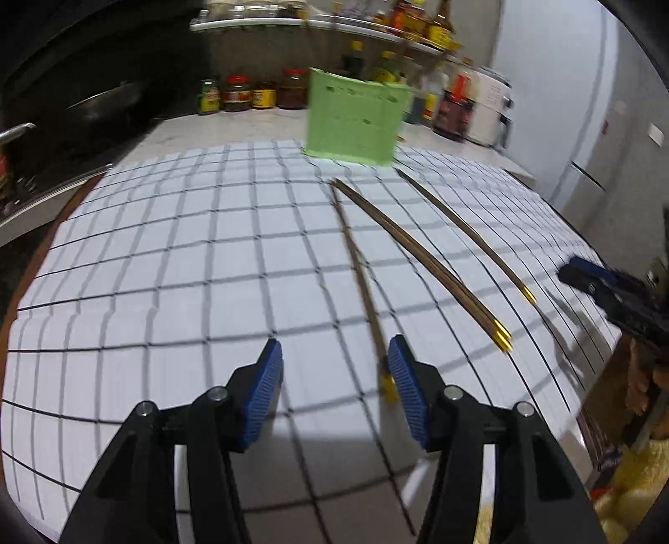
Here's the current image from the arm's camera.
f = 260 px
Query: how far is the spot at <262, 465> from the spot at <334, 115> in real life
Result: 37.5 cm
Query: What's the camera depth reading for the spot at <299, 97>?
Result: 60.2 cm
Query: Is the spot at <334, 115> less than 40 cm from the camera? Return a boolean.
Result: true
Query: Please report how much more distance separates the camera from the spot at <318, 249> than from the spot at <402, 365>.
Result: 10.8 cm
Query: What's the camera's distance to the spot at <188, 331>?
Result: 13.6 cm
